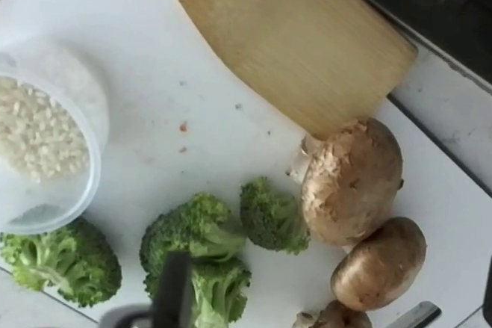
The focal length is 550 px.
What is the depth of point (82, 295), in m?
0.286
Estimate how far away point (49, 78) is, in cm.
22.6
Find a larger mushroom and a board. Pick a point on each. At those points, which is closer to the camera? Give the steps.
Larger mushroom: pixel (351, 178), depth ~ 22.9 cm
Board: pixel (201, 137), depth ~ 26.7 cm
Depths: 22.9 < 26.7
Answer: larger mushroom
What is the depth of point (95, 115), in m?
0.234
